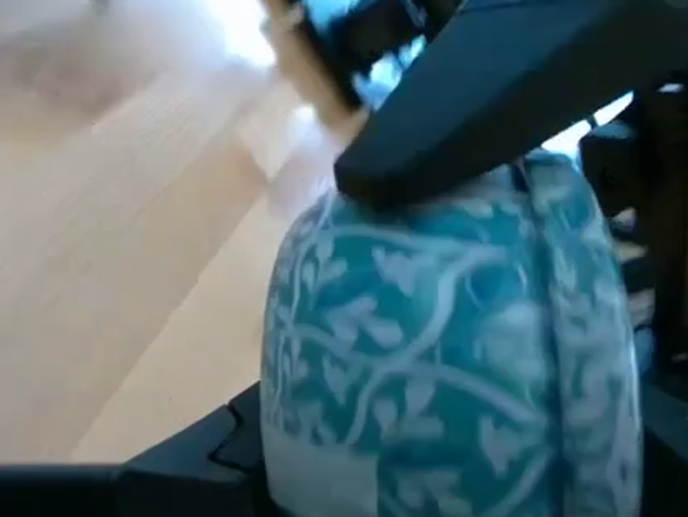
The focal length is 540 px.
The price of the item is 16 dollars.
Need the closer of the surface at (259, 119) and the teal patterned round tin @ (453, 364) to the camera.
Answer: teal patterned round tin @ (453, 364)
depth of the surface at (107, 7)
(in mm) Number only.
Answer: 319
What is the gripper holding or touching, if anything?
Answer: a teal container with a white leafy pattern
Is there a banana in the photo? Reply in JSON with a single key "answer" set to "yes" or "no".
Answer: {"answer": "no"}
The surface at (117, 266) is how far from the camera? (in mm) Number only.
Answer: 265
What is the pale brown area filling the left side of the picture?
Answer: a wooden surface
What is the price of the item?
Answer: The item's price is 16 dollars.
